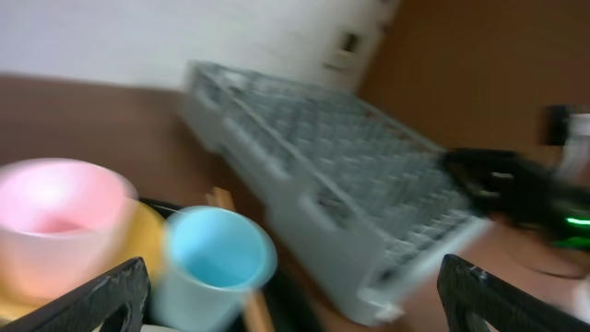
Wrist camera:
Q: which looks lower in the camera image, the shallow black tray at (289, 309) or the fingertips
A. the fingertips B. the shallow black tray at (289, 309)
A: B.
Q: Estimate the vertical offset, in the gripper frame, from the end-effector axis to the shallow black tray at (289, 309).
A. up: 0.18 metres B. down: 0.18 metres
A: B.
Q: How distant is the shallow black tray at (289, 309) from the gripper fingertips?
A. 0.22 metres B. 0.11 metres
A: A.
